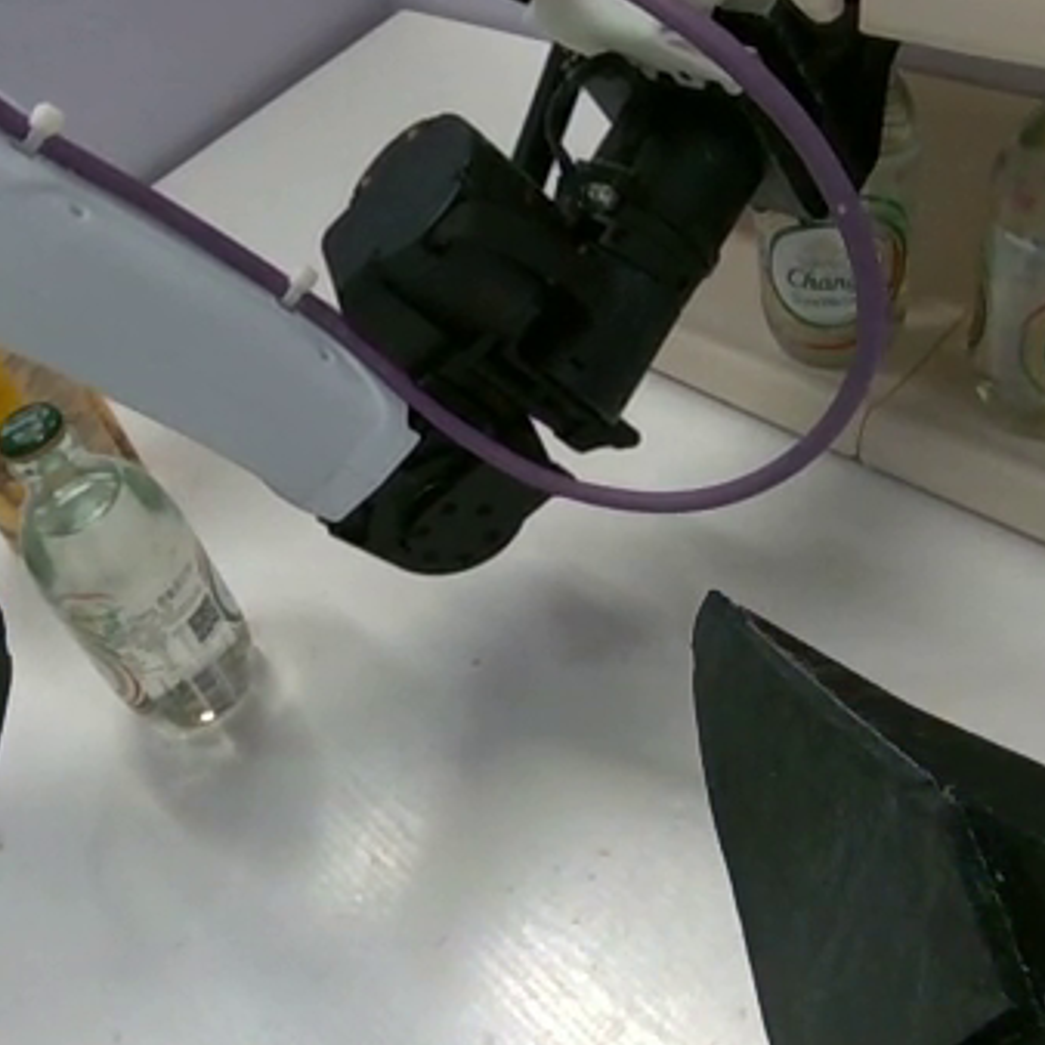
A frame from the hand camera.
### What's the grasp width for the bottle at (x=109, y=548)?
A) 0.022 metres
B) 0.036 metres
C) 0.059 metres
C

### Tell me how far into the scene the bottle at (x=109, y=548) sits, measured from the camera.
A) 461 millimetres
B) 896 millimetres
A

